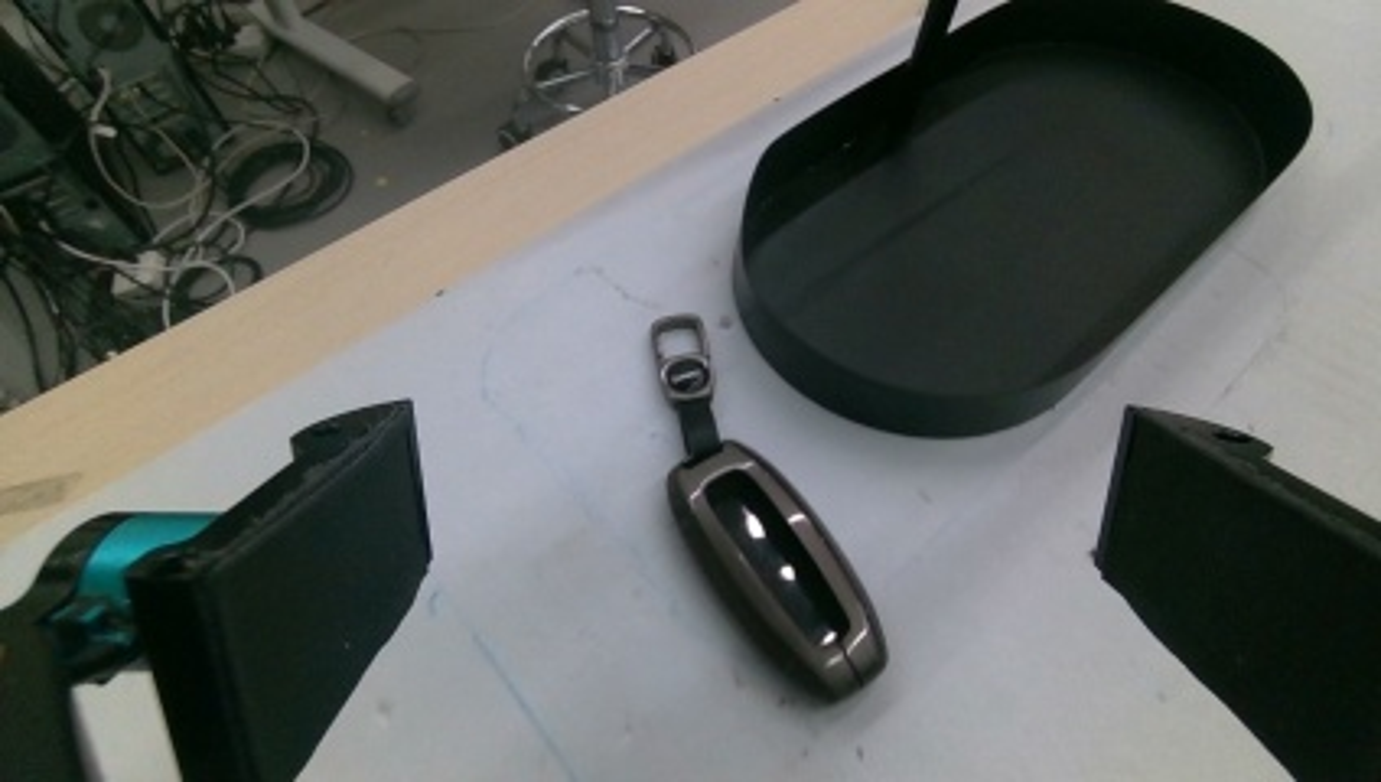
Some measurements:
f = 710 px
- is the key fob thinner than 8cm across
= Yes.
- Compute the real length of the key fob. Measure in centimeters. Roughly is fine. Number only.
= 8
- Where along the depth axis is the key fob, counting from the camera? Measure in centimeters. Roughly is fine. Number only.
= 22
